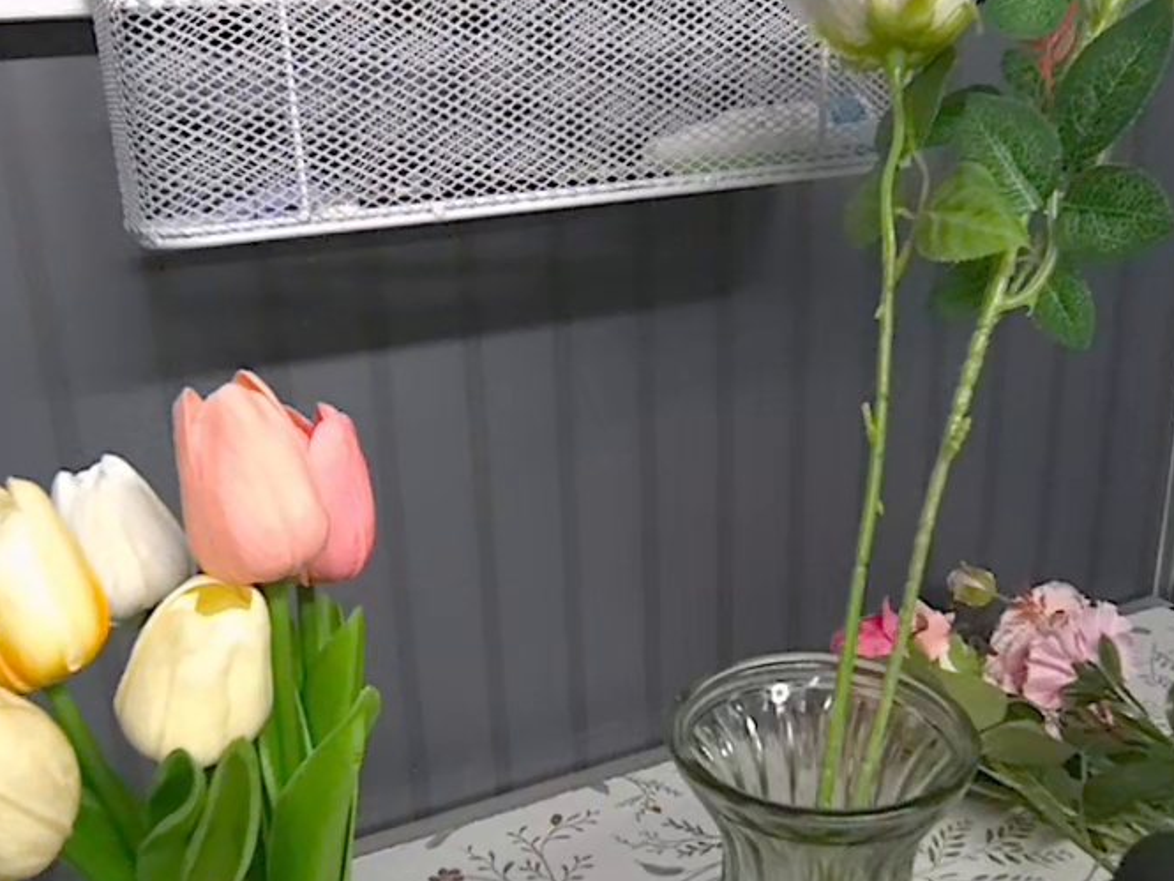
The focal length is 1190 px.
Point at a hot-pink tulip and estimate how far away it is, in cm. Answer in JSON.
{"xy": [255, 512], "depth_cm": 26.8}
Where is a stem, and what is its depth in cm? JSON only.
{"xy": [830, 770], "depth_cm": 40.6}
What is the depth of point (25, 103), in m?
0.549
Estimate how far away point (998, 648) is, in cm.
74.8
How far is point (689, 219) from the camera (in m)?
0.708
